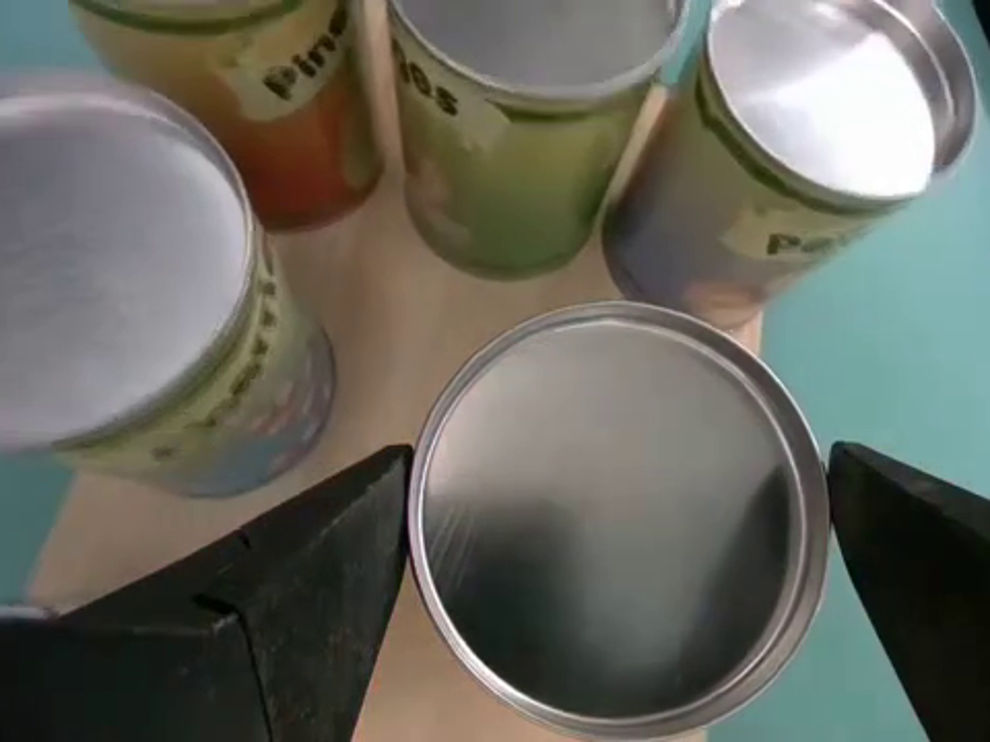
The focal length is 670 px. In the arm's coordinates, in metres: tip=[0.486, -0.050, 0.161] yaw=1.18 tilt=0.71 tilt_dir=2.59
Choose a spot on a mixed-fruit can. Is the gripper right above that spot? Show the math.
Mixed-fruit can: at (617, 522)
Spot straight below the gripper: (642, 484)
Gap right in the image ≈ -0.004 m
Gap up in the image ≈ -0.006 m
Image right, in the arm's axes = (cos(yaw), sin(yaw)) = (cos(1.18), sin(1.18)) = (0.381, 0.925)
Image up, in the arm's axes = (-sin(yaw), cos(yaw)) = (-0.925, 0.381)
Move = gap right · image right + gap up · image up = -0.004 · (0.381, 0.925) + (-0.006) · (-0.925, 0.381) = (0.004, -0.006) m
New position = tip + move = (0.486, -0.050) + (0.004, -0.006) = (0.490, -0.056) m
Length of the move = √(0.004² + (-0.006)²) = 0.007 m
Lined up (within 0.02 m)? 0.007 < 0.02, so yes
